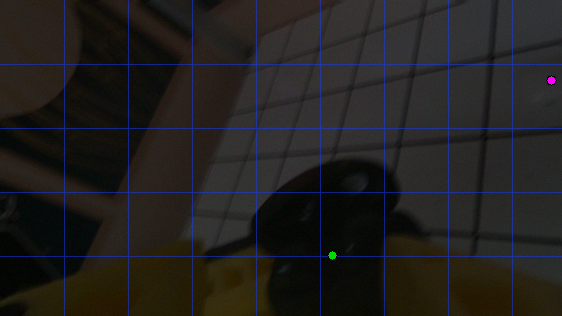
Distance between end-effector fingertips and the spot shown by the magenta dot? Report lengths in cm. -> 39.0
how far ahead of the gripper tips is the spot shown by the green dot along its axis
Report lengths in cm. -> 1.8
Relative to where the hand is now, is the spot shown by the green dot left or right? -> right
